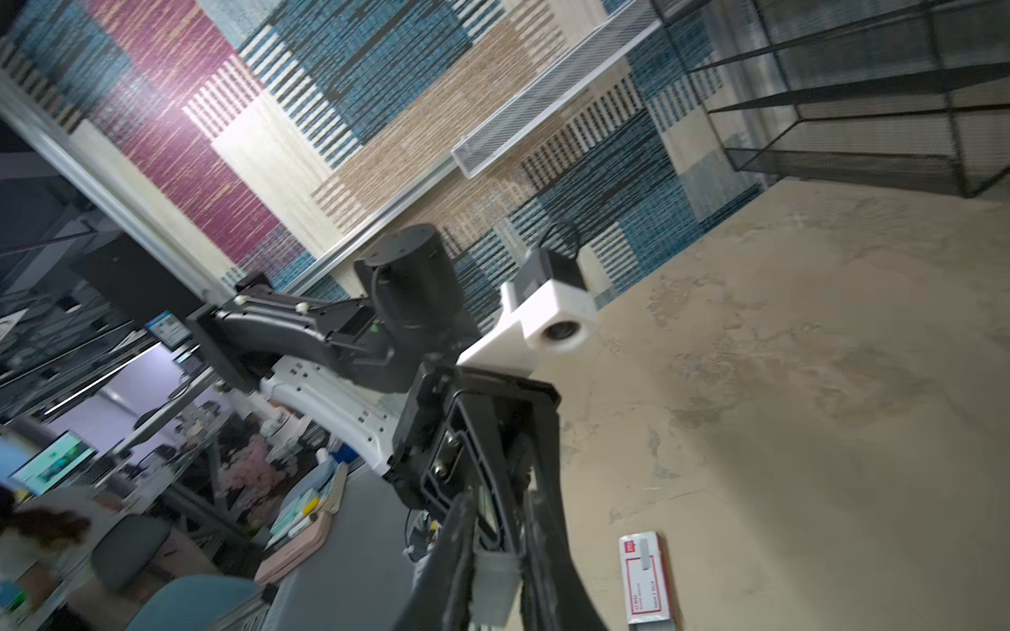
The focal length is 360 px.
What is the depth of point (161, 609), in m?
1.041
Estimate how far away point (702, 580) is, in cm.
30.7
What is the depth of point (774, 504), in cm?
31.4
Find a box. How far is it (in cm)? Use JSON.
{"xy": [643, 570], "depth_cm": 32.9}
